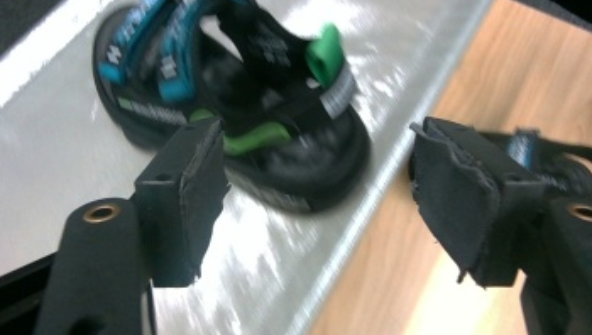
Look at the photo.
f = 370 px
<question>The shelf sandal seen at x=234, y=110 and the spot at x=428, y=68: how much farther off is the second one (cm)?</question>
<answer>6.0 cm</answer>
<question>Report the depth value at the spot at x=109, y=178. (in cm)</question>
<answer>22.3 cm</answer>
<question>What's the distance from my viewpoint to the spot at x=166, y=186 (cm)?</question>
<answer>7.4 cm</answer>
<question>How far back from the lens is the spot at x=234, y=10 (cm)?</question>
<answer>17.2 cm</answer>
